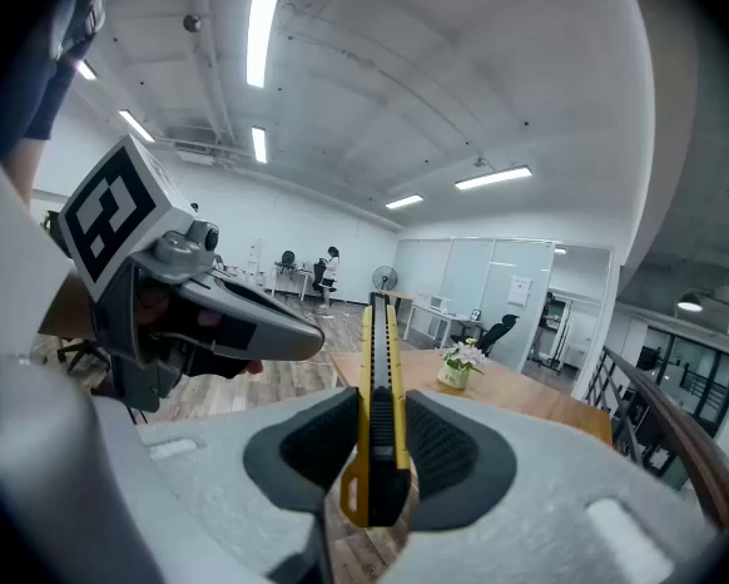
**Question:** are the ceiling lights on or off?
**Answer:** switched on

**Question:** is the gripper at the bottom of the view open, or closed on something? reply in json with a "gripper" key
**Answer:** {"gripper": "closed on something"}

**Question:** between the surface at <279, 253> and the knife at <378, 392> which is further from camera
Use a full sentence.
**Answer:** Between the surface at <279, 253> and the knife at <378, 392>, the greater distance from the camera belongs to the surface at <279, 253>.

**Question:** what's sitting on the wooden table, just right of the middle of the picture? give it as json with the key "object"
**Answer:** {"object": "potted flowers"}

